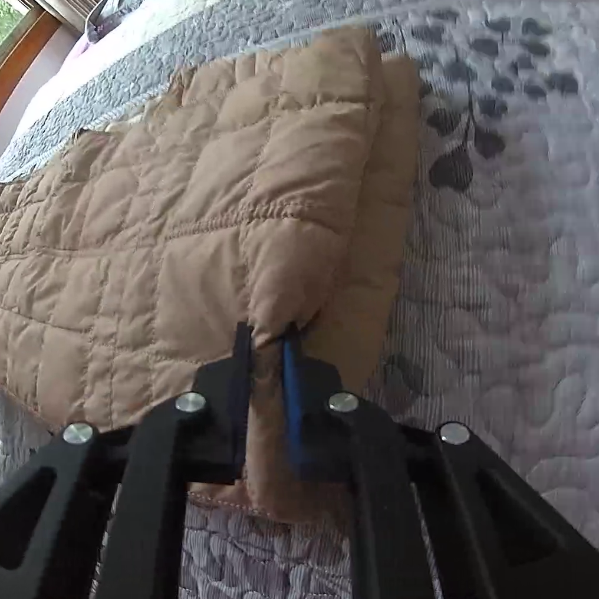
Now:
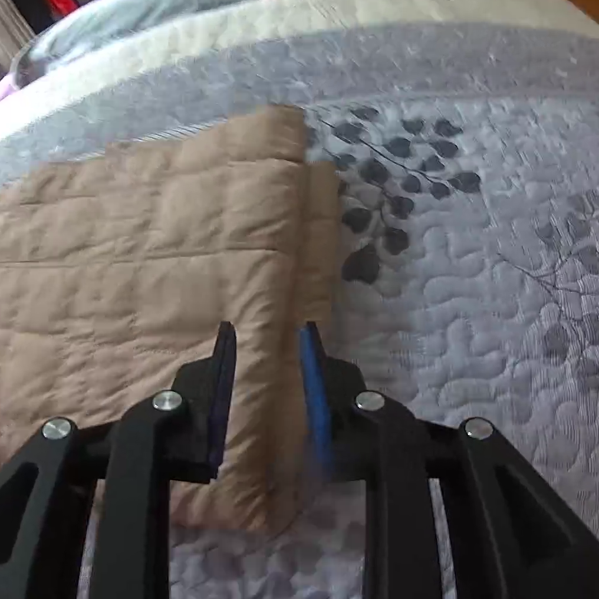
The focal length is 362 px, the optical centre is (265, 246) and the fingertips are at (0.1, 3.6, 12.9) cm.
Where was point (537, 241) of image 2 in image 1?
out of view
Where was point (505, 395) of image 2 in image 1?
out of view
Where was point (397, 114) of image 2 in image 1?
[480, 15]
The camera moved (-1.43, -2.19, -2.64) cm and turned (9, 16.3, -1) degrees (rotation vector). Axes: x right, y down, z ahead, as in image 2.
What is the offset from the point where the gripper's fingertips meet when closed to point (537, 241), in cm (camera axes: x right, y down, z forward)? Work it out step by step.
In image 1: out of view, so can't triangulate
Depth by eye ≈ 19.4 cm
Right of the camera ≈ 18.3 cm
Down from the camera ≈ -0.3 cm
From the fingertips = (right, down, depth) - fingertips = (18.3, -0.3, 19.4) - (0.1, 3.6, 12.9) = (18.2, -3.9, 6.5) cm
Between the fingers? no
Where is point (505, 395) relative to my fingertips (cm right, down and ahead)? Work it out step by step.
In image 1: out of view, so can't triangulate
Depth by eye ≈ 15.7 cm
Right of the camera ≈ 13.4 cm
Down from the camera ≈ 8.4 cm
From the fingertips = (right, down, depth) - fingertips = (13.4, 8.4, 15.7) - (0.1, 3.6, 12.9) = (13.3, 4.8, 2.8) cm
Between the fingers? no
